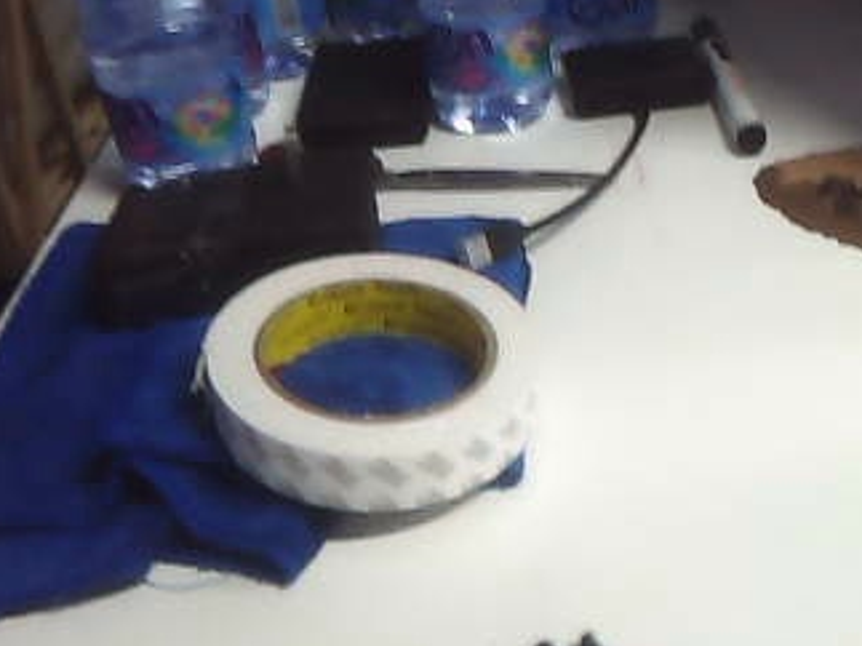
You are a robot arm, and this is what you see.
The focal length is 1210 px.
If the blue cloth at 78,471 were pushed sideways toward the image's nearest edge, would it go right or left?
Left
Trimming one side off the image so that the blue cloth at 78,471 stays in, which side goes, the right or left?
Right
